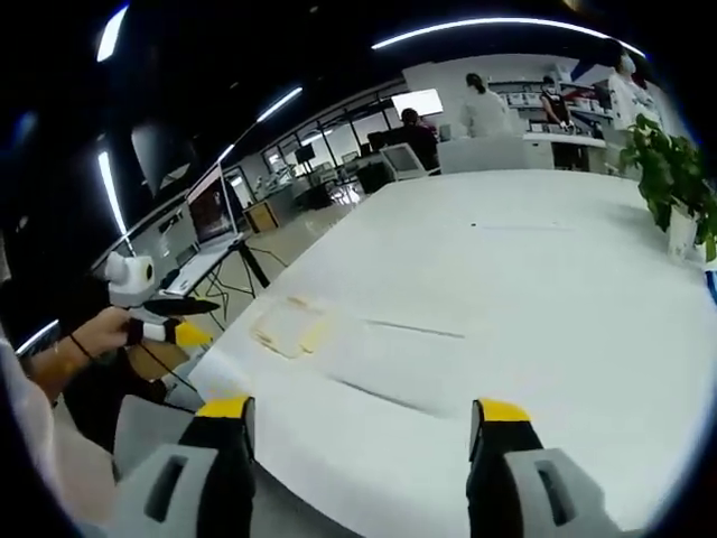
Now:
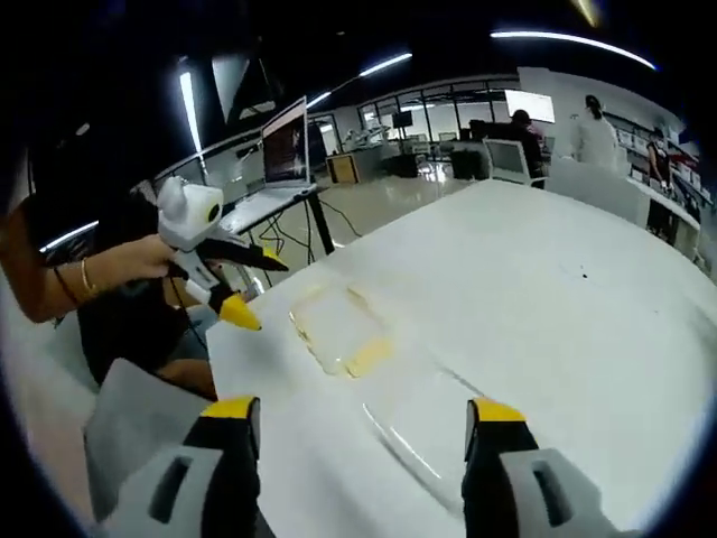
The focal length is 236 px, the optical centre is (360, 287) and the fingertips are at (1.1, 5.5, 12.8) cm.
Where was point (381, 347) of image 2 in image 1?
[327, 327]
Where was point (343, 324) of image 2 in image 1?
[292, 324]
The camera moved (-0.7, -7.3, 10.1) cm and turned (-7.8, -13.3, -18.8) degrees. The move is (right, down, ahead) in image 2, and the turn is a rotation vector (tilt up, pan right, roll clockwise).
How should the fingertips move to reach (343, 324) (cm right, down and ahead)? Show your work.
In image 1: (292, 324)
Lens distortion: small
Corrected for the turn = (292, 324) rotated by (7.8, 13.3, 18.8) degrees = (345, 277)
Shift in y = 277 - 324 = -47 px
Pixels from centre = 277 - 287 = -10 px
Depth = (focal length * move down - pixels from centre * move ahead) / shift = (236 * (-7.3) - (-10) * 10.1) / (-47) = (-1722.8 - (-101)) / (-47) = -1621.8 / (-47) = 34.5 cm
Right of the camera = (x - centre x) * depth / focal length = (343 - 360) * 34.5 / 236 = -2.5 cm
Down from the camera = (y - centre y) * depth / focal length = (324 - 287) * 34.5 / 236 = 5.4 cm
Offset = (right, down, depth) - fingertips = (-2.5, 5.4, 34.5) - (1.1, 5.5, 12.8) = (-3.6, -0.1, 21.7) cm
Is that point where the fingertips would close? no
